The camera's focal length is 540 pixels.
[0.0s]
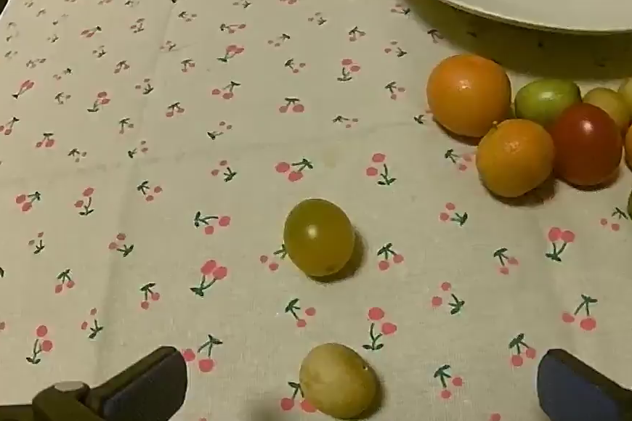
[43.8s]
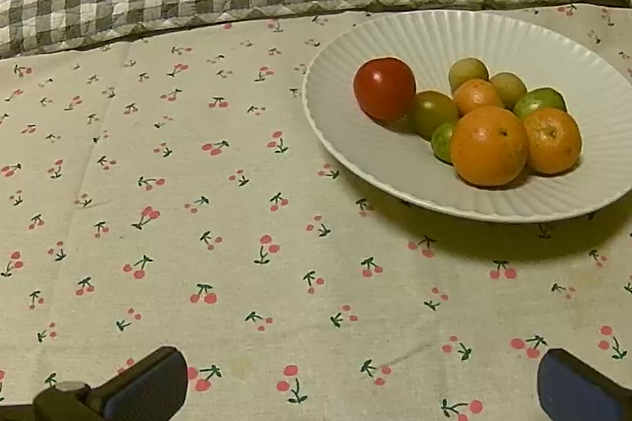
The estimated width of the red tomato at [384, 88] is 36mm.
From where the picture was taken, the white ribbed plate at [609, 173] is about 274mm away.
